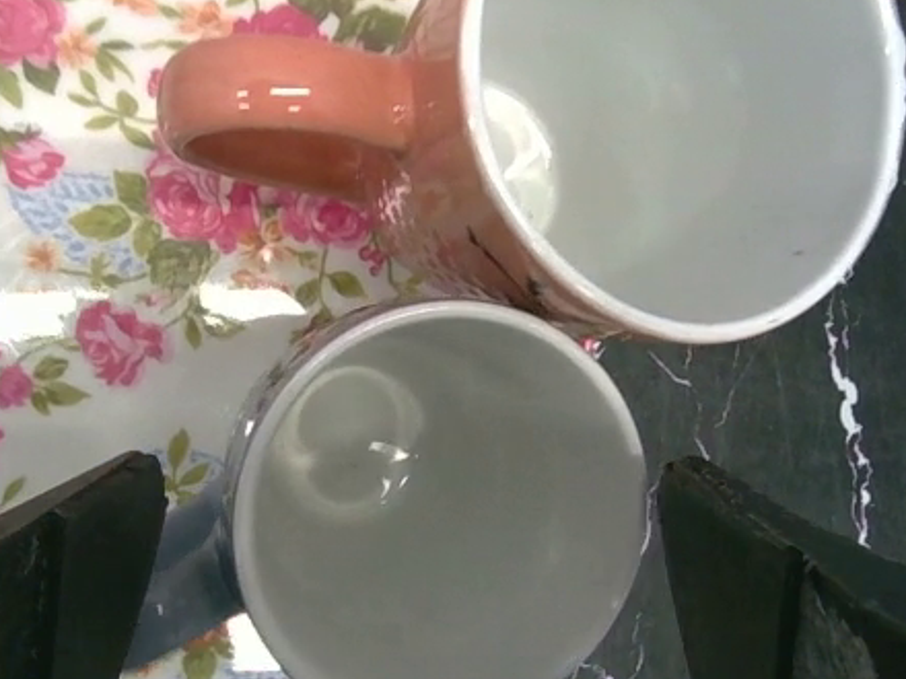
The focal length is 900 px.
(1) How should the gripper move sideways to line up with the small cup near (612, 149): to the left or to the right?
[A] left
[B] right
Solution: B
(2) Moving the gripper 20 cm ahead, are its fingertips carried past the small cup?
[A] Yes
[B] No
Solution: A
